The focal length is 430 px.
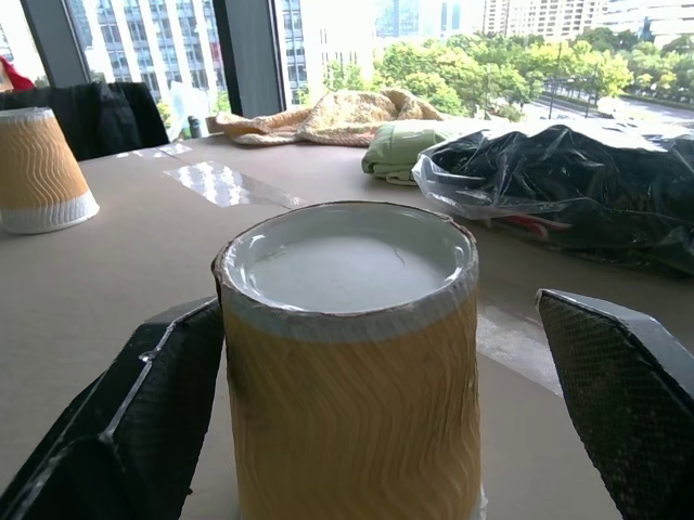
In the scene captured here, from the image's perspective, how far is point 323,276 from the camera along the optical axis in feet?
0.28

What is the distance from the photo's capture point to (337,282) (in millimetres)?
84

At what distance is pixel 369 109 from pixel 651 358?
59.6cm

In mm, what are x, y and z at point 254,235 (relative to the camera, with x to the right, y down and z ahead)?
(-19, -6, 96)

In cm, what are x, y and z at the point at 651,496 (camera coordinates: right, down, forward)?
(4.5, 3.5, 6.3)

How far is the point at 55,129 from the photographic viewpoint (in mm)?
345

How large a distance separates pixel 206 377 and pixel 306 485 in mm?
28

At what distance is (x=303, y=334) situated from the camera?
0.07 m

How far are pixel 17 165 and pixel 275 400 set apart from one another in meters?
0.36

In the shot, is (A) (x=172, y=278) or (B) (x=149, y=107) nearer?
(A) (x=172, y=278)

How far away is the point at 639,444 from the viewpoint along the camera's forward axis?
0.07m

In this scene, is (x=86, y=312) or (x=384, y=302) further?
(x=86, y=312)

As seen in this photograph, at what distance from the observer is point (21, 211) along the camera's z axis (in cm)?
33.5

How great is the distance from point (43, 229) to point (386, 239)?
1.144ft

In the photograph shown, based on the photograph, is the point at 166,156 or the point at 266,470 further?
the point at 166,156

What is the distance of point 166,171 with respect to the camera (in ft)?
1.61

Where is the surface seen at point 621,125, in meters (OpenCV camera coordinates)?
(0.159, -0.078, 0.242)

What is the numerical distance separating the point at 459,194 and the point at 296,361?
0.21m

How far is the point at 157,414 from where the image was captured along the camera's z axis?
0.218ft

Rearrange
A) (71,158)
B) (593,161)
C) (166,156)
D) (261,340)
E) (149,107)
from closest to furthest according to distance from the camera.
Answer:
(261,340)
(593,161)
(71,158)
(166,156)
(149,107)

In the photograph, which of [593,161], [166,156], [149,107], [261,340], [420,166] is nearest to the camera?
[261,340]

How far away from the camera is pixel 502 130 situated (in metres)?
0.27

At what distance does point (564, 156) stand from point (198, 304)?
0.711ft
